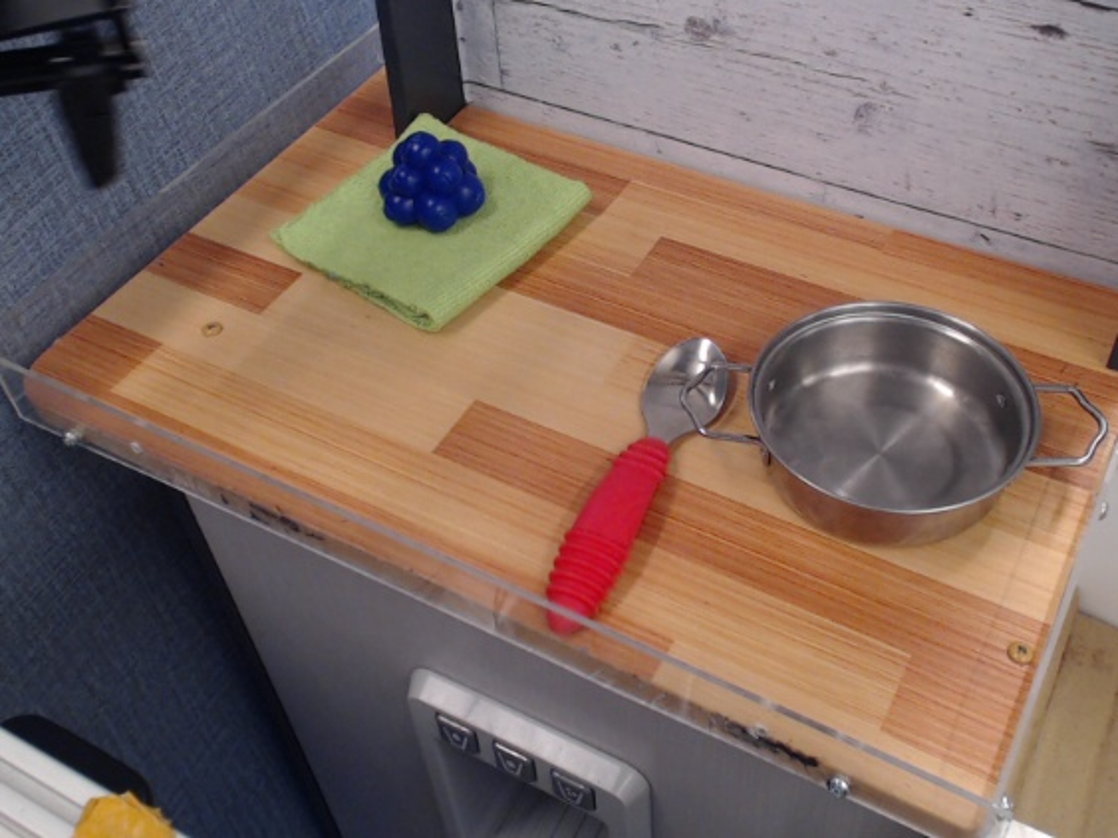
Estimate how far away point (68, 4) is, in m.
0.369
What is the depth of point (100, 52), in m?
0.381
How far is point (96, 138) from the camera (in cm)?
39.4
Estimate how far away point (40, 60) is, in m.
0.379
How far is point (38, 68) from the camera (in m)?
0.378
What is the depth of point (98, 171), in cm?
40.6
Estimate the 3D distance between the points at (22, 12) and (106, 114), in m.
0.038
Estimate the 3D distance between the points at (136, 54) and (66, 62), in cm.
2.1
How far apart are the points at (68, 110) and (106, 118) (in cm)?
1.1
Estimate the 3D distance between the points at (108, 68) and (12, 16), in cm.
3.1
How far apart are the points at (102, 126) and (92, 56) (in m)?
0.024
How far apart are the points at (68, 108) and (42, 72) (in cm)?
1.3
